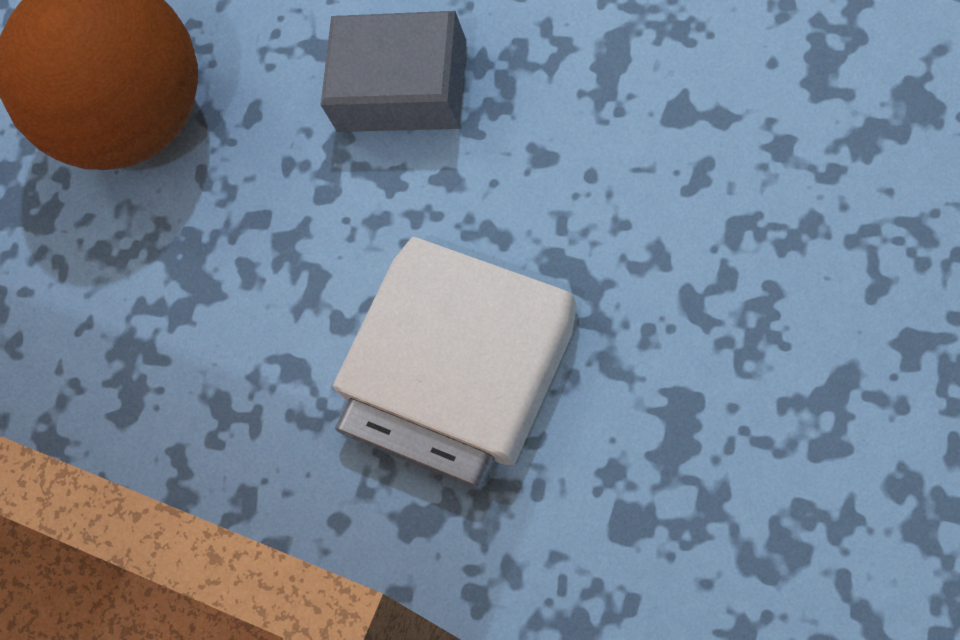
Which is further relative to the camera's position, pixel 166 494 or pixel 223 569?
pixel 166 494

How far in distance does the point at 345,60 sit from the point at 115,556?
0.436ft

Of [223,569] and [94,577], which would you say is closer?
[223,569]

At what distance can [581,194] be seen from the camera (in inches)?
11.55

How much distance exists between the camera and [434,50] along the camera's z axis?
0.967 feet

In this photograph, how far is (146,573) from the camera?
20.3 centimetres

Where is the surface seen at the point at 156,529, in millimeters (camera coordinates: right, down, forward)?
(-48, 31, 205)

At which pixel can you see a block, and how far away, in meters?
(394,71), 0.295 meters

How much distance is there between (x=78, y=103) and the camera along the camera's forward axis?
0.282 m

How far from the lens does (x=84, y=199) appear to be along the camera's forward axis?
1.038 ft

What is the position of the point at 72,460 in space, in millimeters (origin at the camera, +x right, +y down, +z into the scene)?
(-88, 30, 295)

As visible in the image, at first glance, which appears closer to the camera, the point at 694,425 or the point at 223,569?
the point at 223,569

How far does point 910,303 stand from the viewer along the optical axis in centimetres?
27.2

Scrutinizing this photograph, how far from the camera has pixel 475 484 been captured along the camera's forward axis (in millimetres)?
269

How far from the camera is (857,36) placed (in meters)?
0.294

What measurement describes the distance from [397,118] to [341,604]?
0.440 ft

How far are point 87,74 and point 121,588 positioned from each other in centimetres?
10.5

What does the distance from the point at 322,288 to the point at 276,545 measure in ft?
0.184
